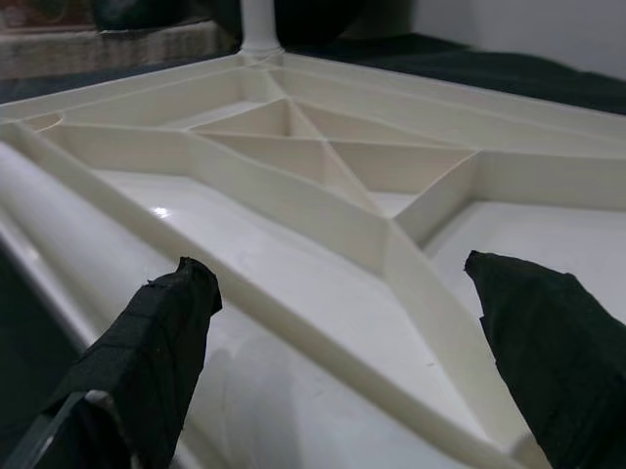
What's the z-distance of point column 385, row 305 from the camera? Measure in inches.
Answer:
Around 7.1 in.
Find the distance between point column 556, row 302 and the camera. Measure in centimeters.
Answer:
That's 7.2 cm.
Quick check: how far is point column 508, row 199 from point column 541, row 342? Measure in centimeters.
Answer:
Somewhere around 20.4 cm.
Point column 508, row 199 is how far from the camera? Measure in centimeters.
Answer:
The depth is 25.8 cm.
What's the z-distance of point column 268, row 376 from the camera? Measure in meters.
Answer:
Estimated at 0.117 m.
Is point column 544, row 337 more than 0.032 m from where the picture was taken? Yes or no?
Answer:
Yes
